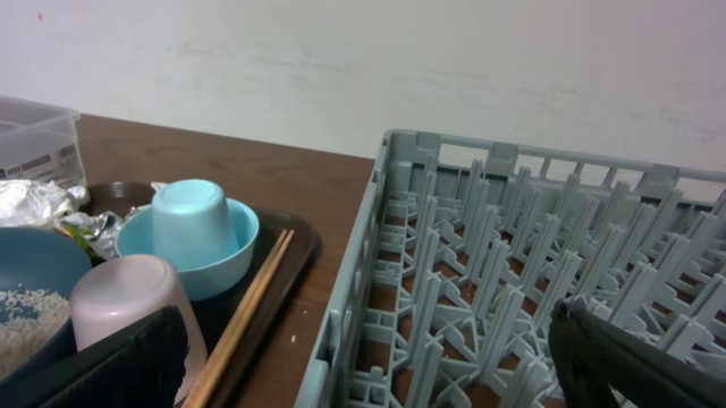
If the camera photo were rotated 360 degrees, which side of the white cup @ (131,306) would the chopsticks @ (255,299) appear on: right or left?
right
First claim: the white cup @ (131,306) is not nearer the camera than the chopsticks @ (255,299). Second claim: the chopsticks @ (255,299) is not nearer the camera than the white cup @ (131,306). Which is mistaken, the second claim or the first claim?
the first claim
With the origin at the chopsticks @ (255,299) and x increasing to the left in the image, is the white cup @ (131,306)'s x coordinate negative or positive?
positive
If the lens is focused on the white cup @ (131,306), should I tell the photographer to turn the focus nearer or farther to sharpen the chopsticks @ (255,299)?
farther
